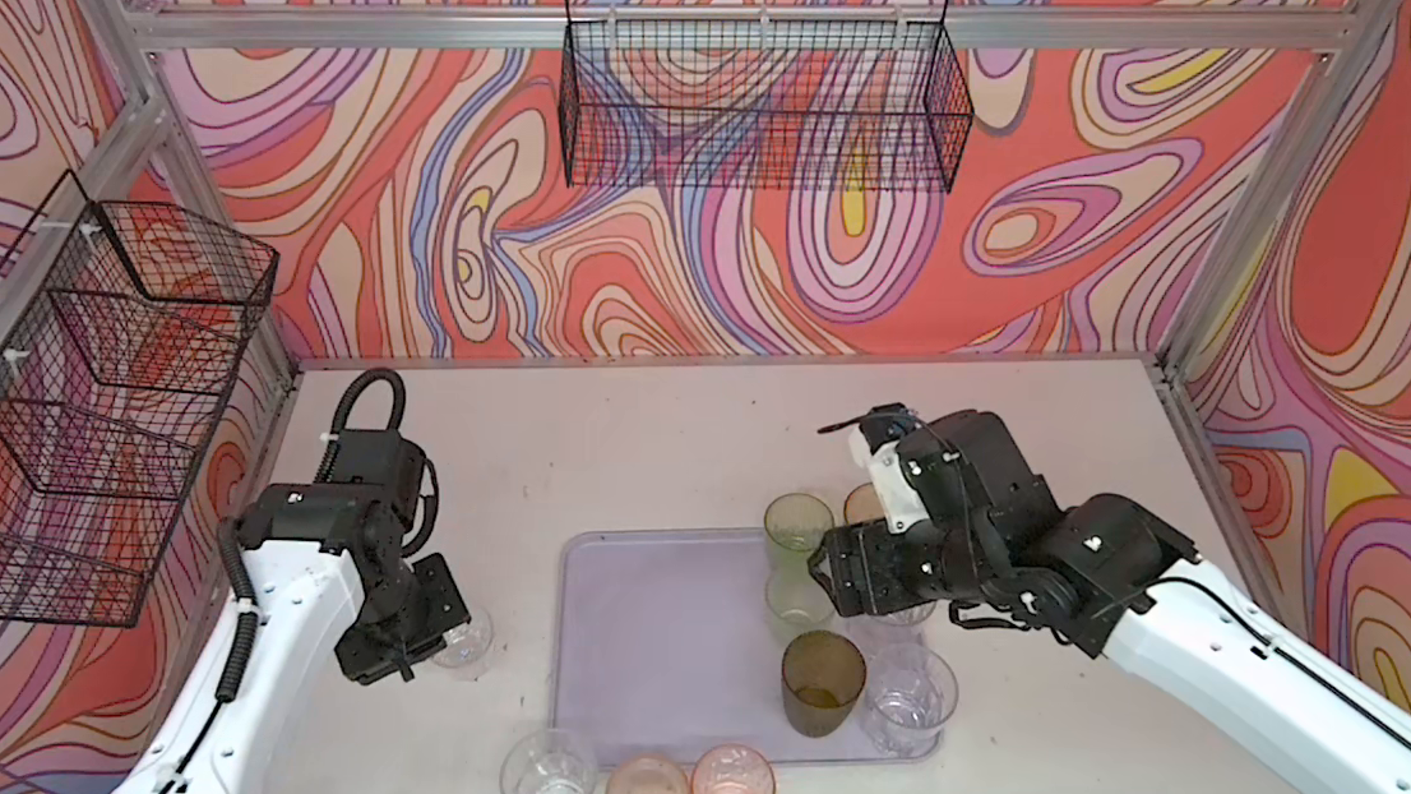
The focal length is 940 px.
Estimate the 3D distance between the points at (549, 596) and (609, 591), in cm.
6.5
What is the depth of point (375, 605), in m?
0.65
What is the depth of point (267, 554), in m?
0.54
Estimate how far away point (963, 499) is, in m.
0.58
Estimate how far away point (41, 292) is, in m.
0.75
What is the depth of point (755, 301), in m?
1.21
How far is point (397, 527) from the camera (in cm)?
61.8
